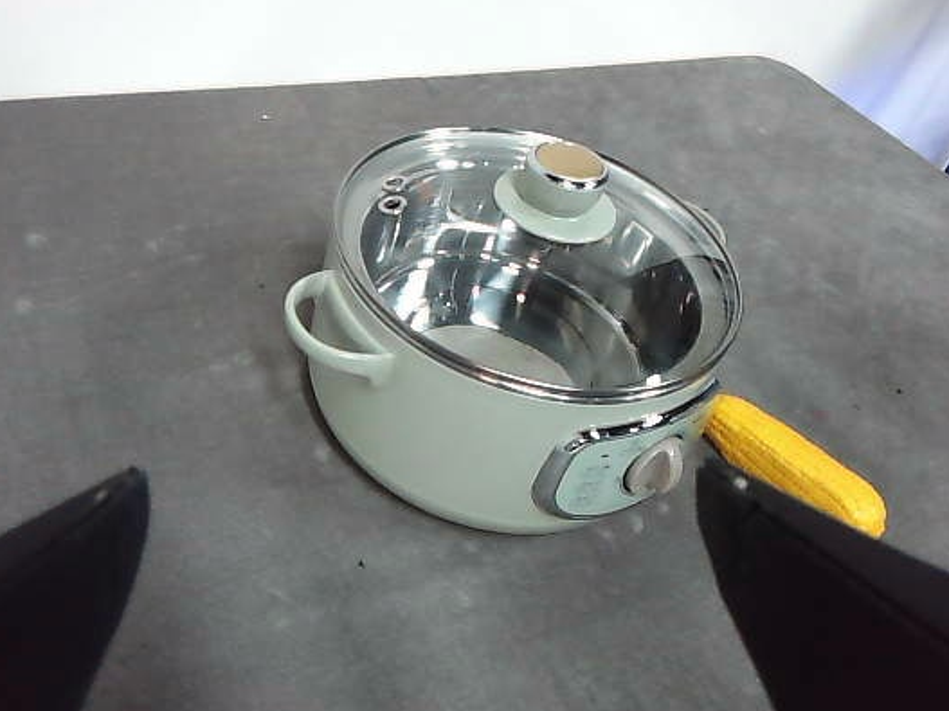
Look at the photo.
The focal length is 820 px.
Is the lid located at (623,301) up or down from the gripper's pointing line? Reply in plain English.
It's down in the gripper's frame.
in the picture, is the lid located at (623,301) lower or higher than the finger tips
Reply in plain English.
In the picture, the lid located at (623,301) appears higher than the finger tips.
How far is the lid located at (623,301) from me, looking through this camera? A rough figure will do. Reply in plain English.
It's about 55 centimetres away.
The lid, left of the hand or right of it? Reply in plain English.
Pretty sure it's right.
